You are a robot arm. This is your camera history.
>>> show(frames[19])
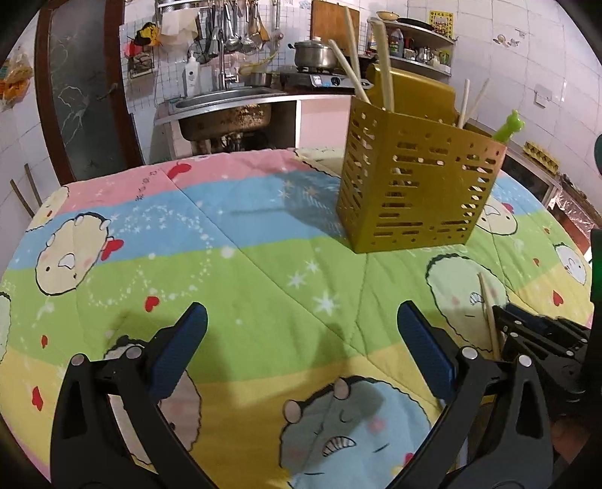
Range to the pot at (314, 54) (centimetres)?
94
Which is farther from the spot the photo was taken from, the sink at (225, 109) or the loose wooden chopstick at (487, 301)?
sink
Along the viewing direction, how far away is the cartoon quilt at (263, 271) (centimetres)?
19
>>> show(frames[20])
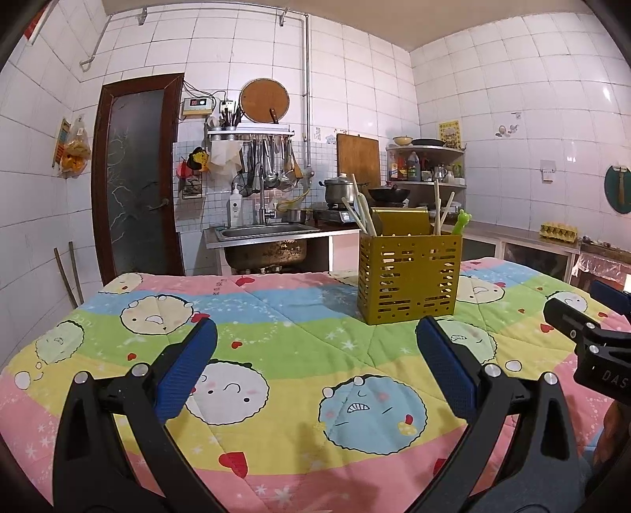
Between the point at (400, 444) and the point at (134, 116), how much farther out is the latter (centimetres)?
98
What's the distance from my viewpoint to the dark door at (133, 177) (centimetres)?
122
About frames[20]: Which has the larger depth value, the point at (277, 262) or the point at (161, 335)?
point at (277, 262)
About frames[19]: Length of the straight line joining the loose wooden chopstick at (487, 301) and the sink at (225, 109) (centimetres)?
103
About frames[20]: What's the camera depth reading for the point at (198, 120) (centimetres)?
132
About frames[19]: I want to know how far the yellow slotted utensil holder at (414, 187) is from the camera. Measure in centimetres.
17
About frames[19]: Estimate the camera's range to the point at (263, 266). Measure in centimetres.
19
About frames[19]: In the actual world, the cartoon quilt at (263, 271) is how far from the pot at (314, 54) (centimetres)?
126
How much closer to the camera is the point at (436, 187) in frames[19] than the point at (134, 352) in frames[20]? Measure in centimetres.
6
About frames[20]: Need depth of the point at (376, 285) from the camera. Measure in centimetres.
33
